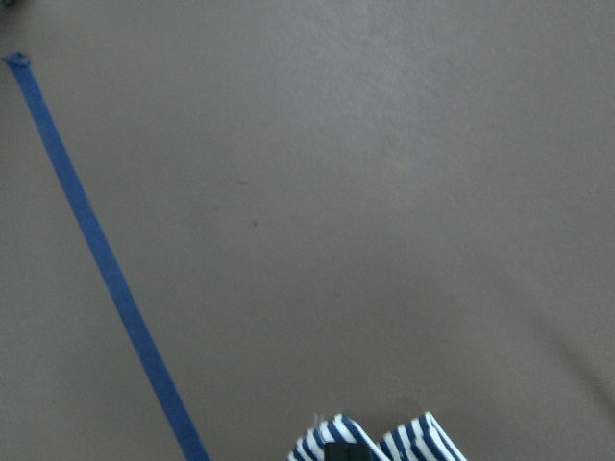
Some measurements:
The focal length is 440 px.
> Camera-to-surface at (549, 154) range in centimeters? Digits only.
19.4
> Which of the two, the surface at (380, 43) or the surface at (467, 310), is further from the camera?
surface at (380, 43)
> What depth would a depth sensor at the camera report for the surface at (534, 105) in centimeters? Digits only.
19.9
> Tell me the distance from the camera to the surface at (323, 196). Measure in centimeters. Digits only.
20.8
> Measure how far the surface at (549, 154) and the surface at (370, 196) are from each other. Measure in centimeters. Digits only.
7.9
> Give the depth of the surface at (391, 66) relative to the camera. Measure in centimeters. Digits only.
21.4
> I'd like the distance from the camera to the surface at (370, 196). Measure in centimeters. Digits only.
20.4
